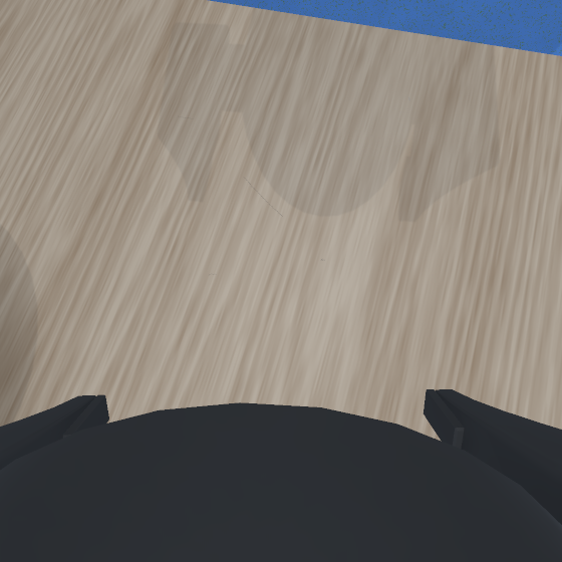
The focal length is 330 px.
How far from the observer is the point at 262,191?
172 mm

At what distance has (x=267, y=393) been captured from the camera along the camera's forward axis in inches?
5.81

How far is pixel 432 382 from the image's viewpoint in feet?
0.470

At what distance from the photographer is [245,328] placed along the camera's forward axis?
6.11 inches

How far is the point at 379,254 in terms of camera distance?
0.521 ft

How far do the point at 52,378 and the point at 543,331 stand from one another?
223 mm

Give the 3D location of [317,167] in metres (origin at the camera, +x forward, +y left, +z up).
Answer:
(0.173, -0.019, 0.059)

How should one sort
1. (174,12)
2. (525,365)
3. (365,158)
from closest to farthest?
(525,365) < (365,158) < (174,12)

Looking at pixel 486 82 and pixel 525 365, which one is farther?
pixel 486 82

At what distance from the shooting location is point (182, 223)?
0.561ft

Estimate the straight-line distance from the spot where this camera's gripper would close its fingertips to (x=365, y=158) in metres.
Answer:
0.133

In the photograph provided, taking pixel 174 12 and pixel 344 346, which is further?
pixel 174 12

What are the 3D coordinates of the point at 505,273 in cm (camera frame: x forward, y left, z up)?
(15.2, -10.2, 0.3)

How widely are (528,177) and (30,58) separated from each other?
0.958 feet

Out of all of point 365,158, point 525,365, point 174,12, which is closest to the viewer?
point 525,365

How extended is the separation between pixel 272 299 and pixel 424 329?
0.070m

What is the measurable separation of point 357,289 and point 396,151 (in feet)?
0.250

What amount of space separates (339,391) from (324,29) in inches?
7.89

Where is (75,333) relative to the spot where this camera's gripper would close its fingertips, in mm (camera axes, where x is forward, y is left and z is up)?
(63, 95, 11)

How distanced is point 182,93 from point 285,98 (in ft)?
0.196

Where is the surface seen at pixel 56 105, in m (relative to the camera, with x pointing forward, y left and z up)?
(0.196, 0.132, 0.103)

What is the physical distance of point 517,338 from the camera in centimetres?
14.5

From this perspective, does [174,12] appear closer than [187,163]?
No

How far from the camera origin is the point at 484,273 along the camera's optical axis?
153mm

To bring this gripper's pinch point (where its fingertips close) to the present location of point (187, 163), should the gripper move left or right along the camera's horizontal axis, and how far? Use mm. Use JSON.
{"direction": "left", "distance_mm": 46}

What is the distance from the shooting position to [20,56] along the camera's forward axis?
207 mm
